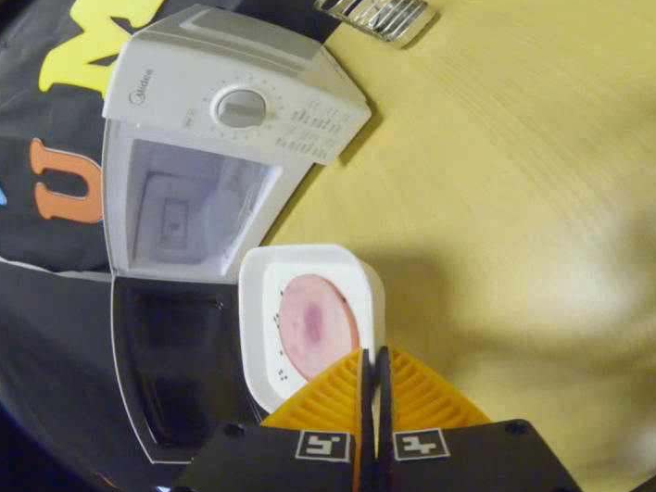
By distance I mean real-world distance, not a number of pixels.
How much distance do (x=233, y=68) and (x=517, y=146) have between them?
0.628 ft

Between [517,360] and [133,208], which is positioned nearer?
[517,360]

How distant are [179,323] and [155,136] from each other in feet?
1.030

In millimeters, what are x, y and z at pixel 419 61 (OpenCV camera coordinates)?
(77, -190, 214)

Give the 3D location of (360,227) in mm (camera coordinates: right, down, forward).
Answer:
(28, -18, 258)

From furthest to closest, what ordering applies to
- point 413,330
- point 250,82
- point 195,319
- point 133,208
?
1. point 195,319
2. point 133,208
3. point 413,330
4. point 250,82

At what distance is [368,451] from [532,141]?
188mm

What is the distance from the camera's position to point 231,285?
484 millimetres

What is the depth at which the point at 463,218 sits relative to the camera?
175 mm

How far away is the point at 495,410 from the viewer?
13.5cm

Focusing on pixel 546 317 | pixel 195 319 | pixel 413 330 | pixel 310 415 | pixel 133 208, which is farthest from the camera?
pixel 195 319

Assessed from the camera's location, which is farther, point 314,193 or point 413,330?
point 314,193

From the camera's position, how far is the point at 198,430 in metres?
0.305

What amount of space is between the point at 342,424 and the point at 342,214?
0.226 m

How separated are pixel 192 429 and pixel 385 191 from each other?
0.415 m

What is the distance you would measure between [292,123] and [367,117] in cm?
6.1

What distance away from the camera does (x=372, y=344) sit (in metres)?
0.134

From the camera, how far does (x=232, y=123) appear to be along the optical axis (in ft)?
0.617

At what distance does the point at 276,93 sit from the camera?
0.594 feet

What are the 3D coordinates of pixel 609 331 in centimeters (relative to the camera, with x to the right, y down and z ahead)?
(13.5, 5.1, 9.2)

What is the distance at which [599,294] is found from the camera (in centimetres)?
10.0

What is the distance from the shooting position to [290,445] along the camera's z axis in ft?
0.206

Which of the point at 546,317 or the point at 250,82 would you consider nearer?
the point at 546,317
